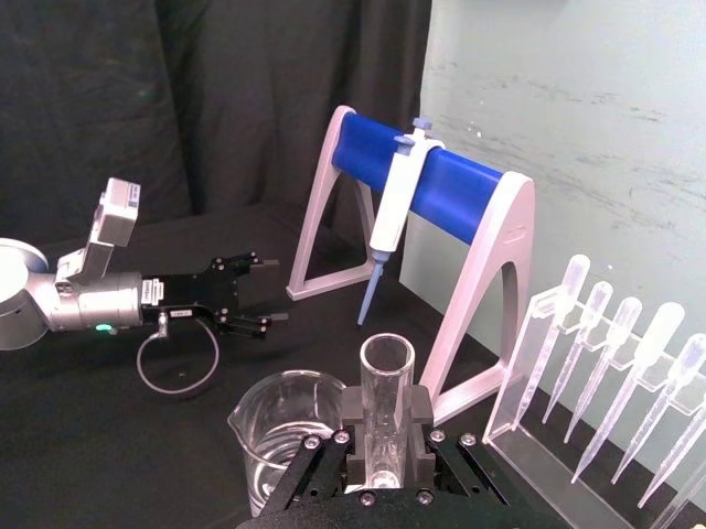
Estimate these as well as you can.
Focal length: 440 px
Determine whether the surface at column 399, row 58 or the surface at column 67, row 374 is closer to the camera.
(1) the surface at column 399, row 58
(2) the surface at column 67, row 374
2

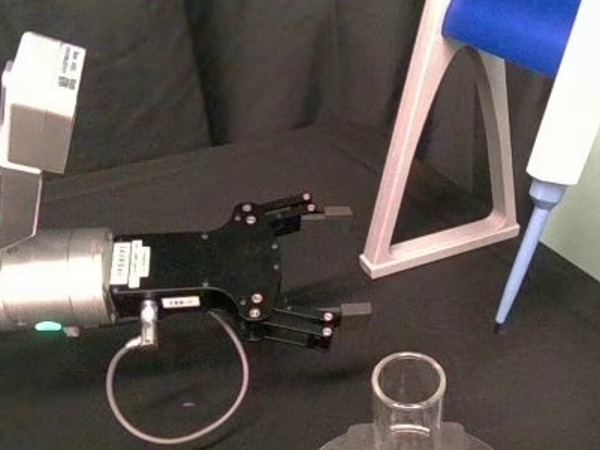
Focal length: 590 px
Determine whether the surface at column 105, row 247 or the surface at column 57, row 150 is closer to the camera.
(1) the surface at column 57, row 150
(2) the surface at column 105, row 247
1

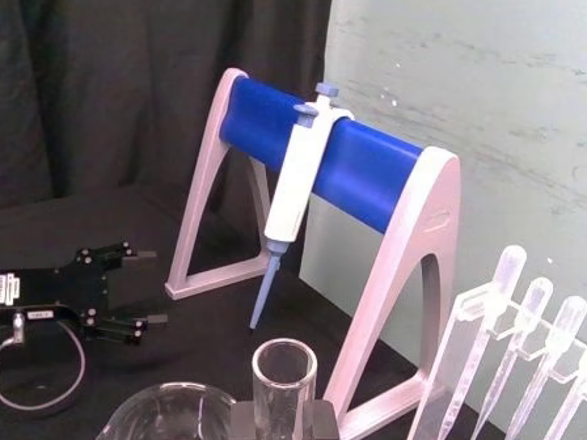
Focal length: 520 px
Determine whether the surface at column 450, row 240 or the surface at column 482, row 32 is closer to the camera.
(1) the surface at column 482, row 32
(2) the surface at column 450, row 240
2

